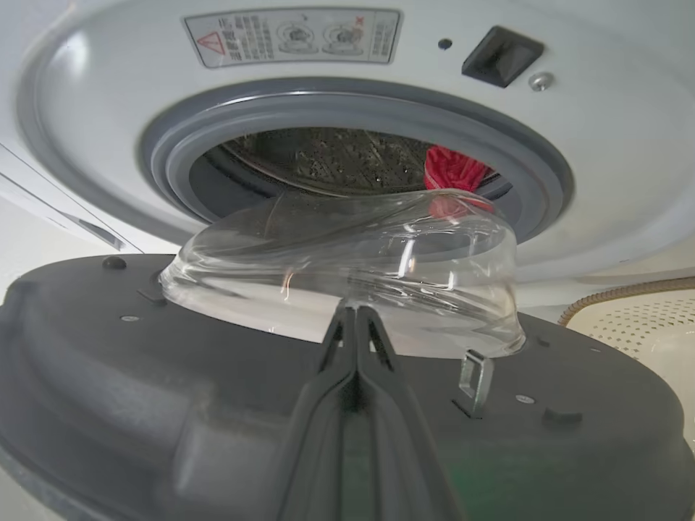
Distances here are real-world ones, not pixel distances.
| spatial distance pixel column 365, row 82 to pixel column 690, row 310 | 0.49 m. |
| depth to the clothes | 0.40 m. |
